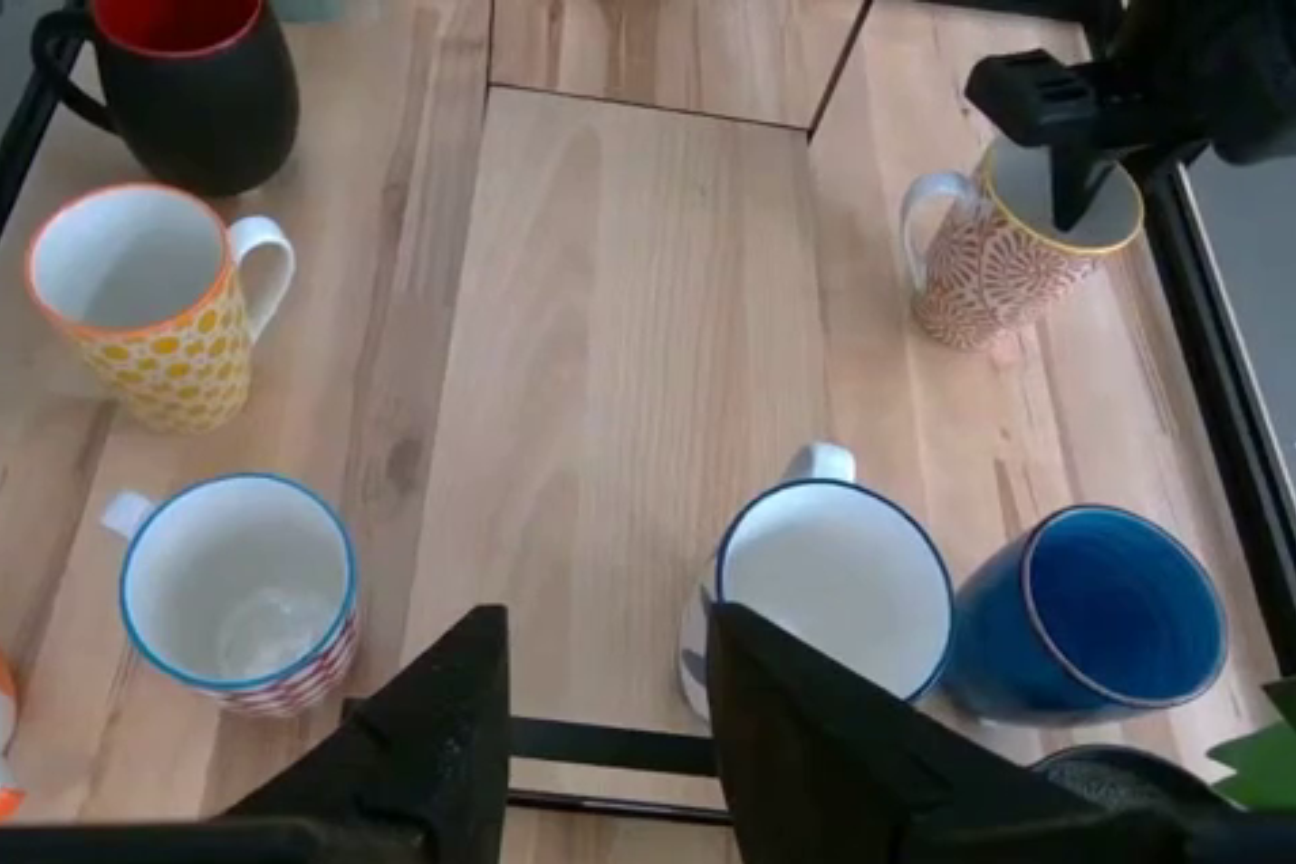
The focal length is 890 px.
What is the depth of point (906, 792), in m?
0.06
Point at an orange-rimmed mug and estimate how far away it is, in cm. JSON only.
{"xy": [134, 248], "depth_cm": 41.2}
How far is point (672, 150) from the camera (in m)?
0.53
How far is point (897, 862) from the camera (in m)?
0.06
